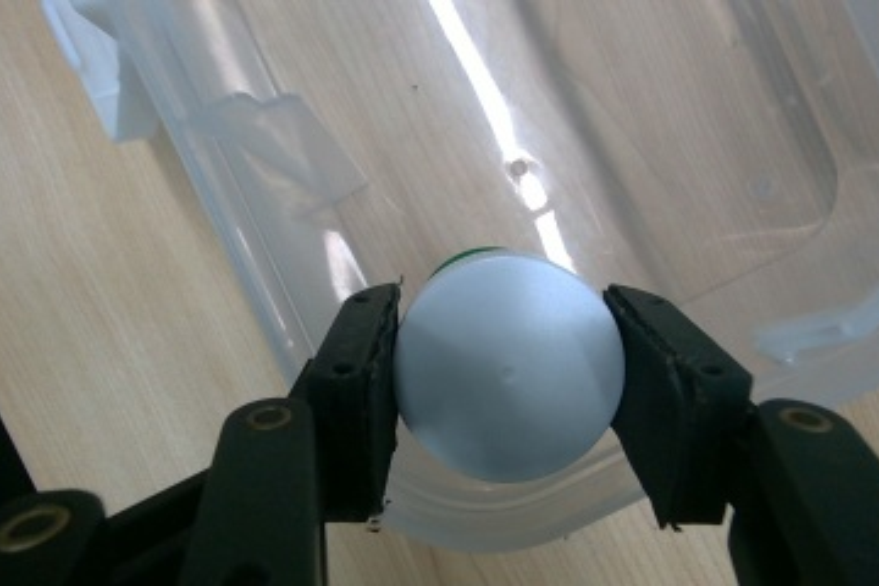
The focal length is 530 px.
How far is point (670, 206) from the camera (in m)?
0.200
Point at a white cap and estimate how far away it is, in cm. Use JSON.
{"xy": [509, 347], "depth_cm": 8.6}
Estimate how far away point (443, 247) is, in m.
0.200
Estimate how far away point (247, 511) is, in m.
0.054
